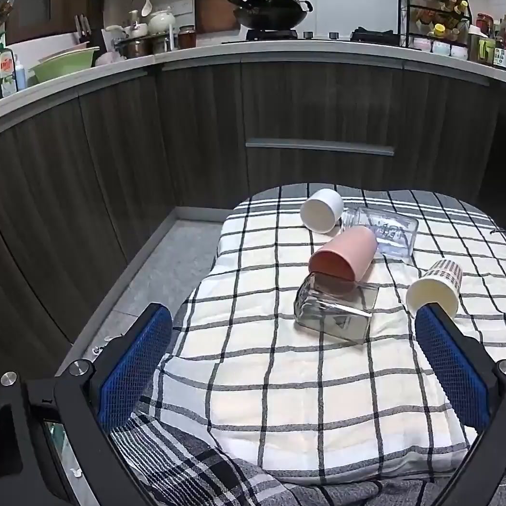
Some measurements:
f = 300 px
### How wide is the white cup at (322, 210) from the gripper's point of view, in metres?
Looks like 0.068 metres.

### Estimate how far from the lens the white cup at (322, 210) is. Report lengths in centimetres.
About 51.7 centimetres from the camera.

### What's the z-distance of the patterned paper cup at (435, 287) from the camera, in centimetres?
The camera is 33.9 centimetres from the patterned paper cup at (435, 287).

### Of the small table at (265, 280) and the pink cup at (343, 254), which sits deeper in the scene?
the small table

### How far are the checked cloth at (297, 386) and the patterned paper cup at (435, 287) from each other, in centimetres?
Looks like 20.7 centimetres.

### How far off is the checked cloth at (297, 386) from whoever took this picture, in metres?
Its depth is about 0.293 metres.

